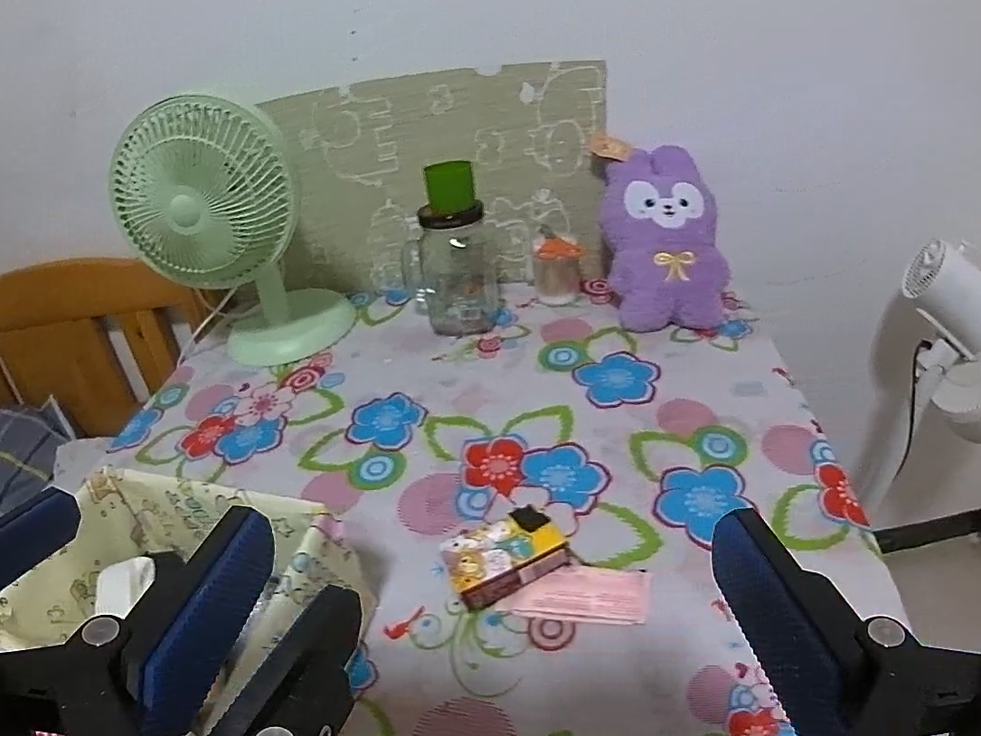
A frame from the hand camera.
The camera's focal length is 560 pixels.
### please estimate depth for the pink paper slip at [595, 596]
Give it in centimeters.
Looks like 31.3 centimeters.

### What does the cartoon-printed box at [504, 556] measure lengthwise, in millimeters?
close to 74 millimeters

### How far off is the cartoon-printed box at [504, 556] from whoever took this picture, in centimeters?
Somewhere near 32.1 centimeters.

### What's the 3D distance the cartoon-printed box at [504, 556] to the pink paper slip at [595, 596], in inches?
Straight line: 2.4 inches.

